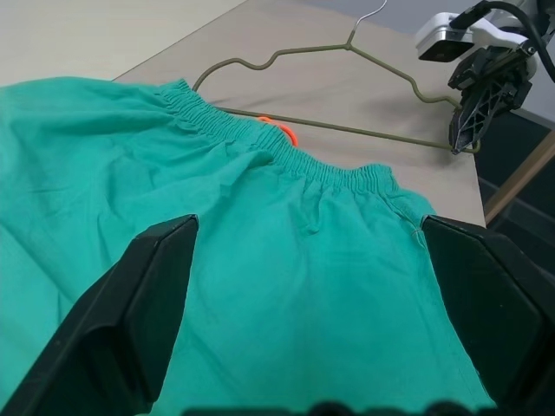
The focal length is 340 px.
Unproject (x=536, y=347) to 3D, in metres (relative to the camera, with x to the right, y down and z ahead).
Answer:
(0.046, 0.025, 0.061)

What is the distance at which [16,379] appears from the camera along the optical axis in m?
0.148

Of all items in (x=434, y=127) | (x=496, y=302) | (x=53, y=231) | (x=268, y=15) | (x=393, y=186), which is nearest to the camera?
(x=496, y=302)

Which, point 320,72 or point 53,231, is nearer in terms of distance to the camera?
point 53,231

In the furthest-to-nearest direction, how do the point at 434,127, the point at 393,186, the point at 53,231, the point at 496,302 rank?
the point at 434,127
the point at 393,186
the point at 53,231
the point at 496,302

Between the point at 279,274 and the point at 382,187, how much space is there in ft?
0.403

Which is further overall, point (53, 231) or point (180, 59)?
point (180, 59)

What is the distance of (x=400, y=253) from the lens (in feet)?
0.774

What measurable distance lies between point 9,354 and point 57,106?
174 millimetres

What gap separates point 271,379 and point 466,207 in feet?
0.783

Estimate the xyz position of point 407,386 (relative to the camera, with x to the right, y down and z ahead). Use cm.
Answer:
(6.9, 9.4, 18.1)

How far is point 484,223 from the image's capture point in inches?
11.78

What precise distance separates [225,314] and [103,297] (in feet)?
0.413

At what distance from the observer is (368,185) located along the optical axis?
27.4 centimetres

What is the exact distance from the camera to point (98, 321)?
0.192ft

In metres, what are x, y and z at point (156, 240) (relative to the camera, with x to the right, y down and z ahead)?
(-0.028, 0.007, 0.077)

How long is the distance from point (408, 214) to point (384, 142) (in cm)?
12.3

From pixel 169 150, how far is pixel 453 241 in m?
0.225

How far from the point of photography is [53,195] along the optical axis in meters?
0.213

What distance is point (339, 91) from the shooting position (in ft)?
1.362

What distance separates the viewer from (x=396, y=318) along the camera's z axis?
0.206 m

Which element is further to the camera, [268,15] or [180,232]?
[268,15]

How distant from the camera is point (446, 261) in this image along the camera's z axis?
91 mm
